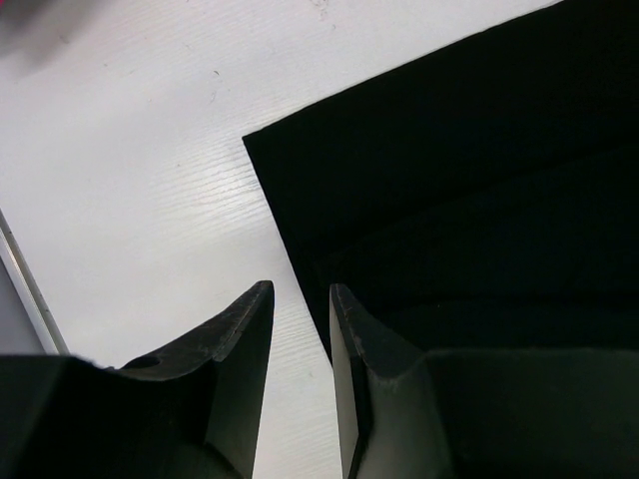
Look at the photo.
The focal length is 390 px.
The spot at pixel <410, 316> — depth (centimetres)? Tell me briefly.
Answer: About 30.7 centimetres.
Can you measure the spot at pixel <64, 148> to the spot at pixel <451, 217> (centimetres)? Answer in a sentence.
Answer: I get 29.9 centimetres.
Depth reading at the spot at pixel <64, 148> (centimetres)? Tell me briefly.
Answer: 29.4 centimetres, roughly.
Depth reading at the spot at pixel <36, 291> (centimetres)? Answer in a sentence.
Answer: That's 31.2 centimetres.
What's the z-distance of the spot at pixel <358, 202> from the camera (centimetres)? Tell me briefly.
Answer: 29.5 centimetres.
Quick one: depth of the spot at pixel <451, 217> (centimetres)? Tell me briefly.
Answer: Around 29.6 centimetres.
